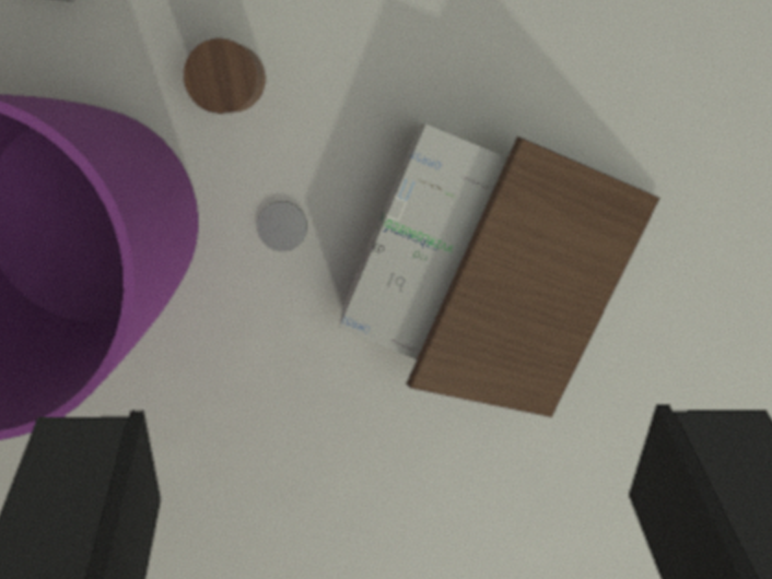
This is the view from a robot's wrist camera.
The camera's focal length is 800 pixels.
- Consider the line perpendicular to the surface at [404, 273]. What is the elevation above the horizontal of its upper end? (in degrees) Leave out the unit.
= 90
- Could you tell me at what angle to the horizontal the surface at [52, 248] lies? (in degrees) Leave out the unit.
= 0
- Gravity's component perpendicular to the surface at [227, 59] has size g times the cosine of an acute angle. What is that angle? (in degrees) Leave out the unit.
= 0
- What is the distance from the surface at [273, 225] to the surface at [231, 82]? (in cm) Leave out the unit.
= 6
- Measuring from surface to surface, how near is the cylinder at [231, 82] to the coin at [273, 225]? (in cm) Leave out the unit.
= 4
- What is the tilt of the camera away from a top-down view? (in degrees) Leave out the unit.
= 13
